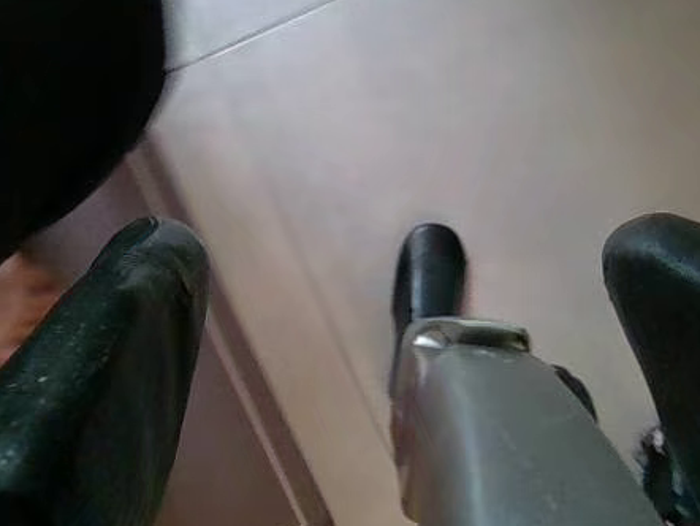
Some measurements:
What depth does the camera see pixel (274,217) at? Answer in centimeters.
Approximately 67.6 centimeters.

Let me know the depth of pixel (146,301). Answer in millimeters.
Approximately 77 millimeters.

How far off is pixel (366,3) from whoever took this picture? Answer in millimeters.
Approximately 664 millimeters.

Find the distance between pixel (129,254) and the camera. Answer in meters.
Approximately 0.086 meters.

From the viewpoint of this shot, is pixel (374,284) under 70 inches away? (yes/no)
Yes.

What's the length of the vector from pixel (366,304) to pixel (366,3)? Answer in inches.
Approximately 12.4 inches.

